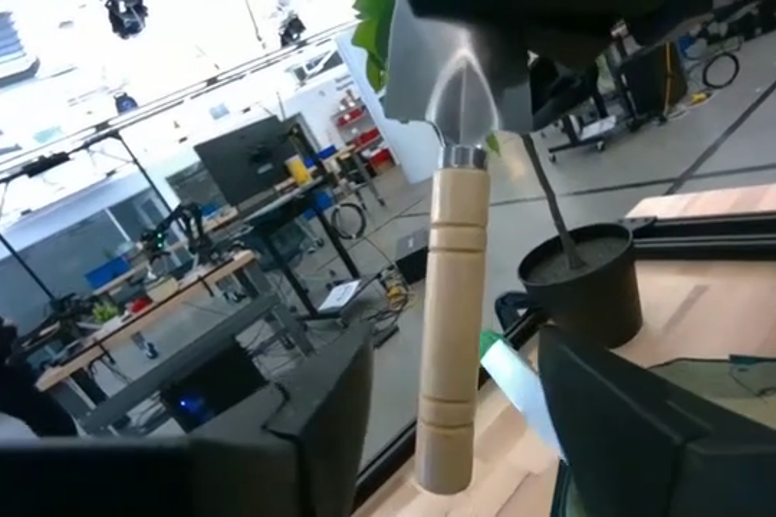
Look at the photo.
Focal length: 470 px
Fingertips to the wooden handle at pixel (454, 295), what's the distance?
1.9 centimeters
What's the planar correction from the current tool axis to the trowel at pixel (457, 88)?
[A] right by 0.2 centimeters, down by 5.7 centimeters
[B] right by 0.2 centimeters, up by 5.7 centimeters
B
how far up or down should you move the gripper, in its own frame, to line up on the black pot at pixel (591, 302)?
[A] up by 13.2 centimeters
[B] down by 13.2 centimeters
B
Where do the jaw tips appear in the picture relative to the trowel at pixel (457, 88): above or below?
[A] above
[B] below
B
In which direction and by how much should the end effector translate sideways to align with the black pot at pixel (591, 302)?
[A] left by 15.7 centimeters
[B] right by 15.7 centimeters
B
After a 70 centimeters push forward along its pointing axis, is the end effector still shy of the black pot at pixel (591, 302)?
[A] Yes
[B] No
B
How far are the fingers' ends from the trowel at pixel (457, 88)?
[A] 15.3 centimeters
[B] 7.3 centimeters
B
